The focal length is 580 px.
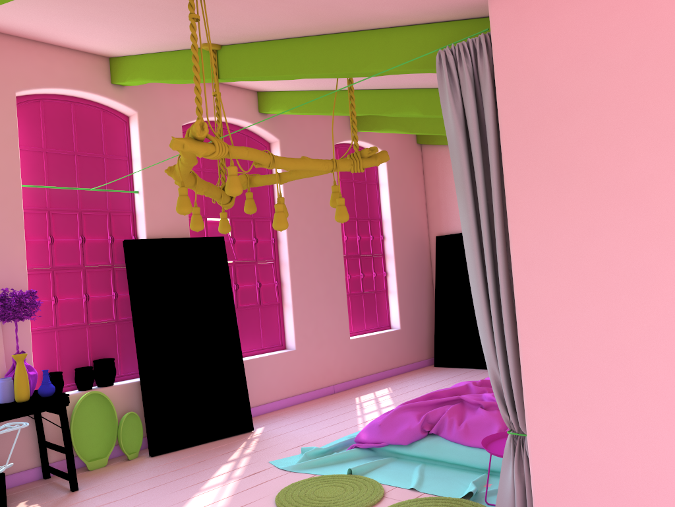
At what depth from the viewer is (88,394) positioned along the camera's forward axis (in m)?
5.52

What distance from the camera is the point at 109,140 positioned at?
6350 mm

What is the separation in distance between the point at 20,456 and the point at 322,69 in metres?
4.30

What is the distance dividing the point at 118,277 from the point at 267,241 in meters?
2.17

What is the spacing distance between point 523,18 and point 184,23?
253 cm

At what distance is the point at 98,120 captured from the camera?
247 inches

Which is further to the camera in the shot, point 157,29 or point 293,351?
point 293,351

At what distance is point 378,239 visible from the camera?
9.59 meters

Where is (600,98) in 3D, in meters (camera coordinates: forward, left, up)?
(2.51, -1.13, 0.69)

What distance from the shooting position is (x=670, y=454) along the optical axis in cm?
237

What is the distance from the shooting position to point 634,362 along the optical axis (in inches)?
96.4

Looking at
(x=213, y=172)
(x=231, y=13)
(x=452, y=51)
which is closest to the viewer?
(x=452, y=51)

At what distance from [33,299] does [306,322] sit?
365cm

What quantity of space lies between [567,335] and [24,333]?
4.78m

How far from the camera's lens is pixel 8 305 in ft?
16.1

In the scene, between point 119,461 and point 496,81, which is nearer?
point 496,81

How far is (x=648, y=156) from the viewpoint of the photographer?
2.39 metres

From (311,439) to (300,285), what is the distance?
8.23ft

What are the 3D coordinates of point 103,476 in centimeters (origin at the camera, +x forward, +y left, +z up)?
(528, 211, -195)

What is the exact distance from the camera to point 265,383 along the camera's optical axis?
24.2 ft

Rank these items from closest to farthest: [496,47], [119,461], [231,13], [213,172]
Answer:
1. [496,47]
2. [231,13]
3. [119,461]
4. [213,172]

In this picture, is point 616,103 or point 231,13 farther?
point 231,13

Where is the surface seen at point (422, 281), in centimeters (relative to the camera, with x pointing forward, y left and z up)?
(1005, -147, -37)
